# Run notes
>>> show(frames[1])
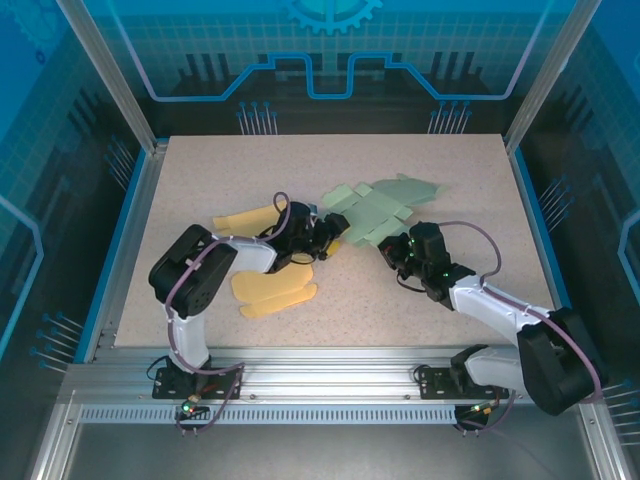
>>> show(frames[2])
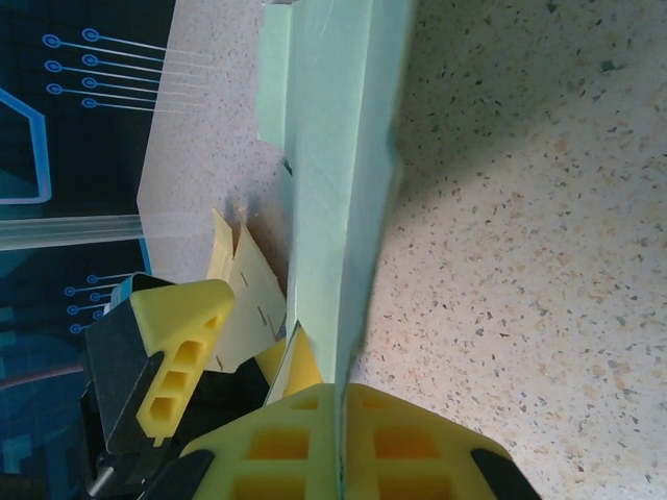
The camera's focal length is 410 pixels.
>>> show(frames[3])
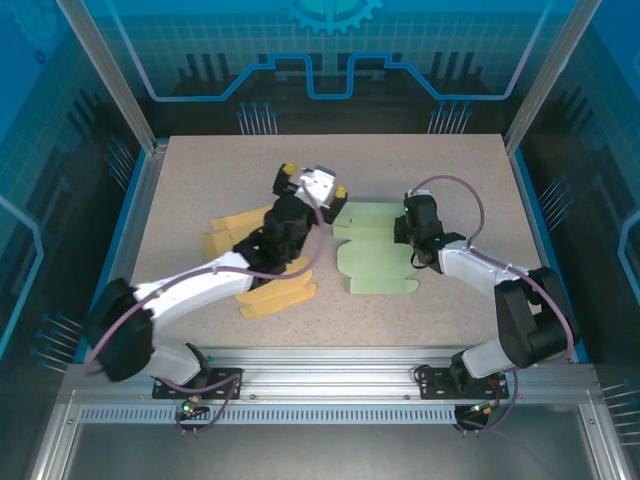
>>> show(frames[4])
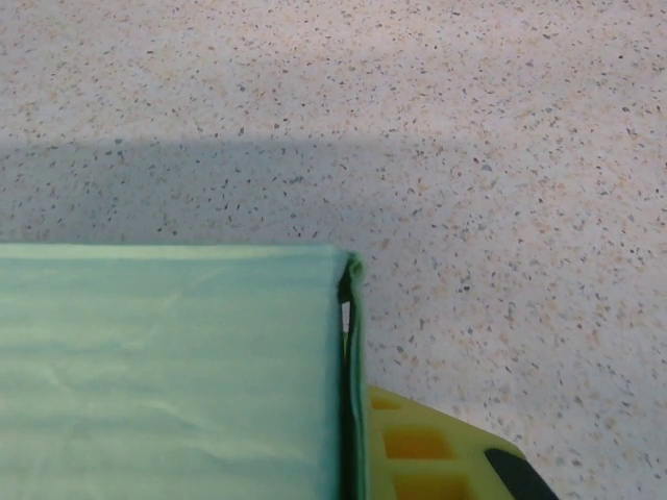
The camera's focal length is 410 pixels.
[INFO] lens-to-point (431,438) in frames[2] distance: 2.7 inches
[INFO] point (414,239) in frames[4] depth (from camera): 8.0 inches
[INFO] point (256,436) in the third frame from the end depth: 2.8 inches
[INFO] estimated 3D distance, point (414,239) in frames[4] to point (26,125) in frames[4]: 9.4 inches
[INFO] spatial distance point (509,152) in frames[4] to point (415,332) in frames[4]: 4.4 inches
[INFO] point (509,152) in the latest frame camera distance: 8.7 inches
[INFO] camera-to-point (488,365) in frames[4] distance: 7.1 inches
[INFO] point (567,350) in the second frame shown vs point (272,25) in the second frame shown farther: Point (272,25) in the second frame shown
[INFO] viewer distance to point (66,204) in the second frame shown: 29.2 inches
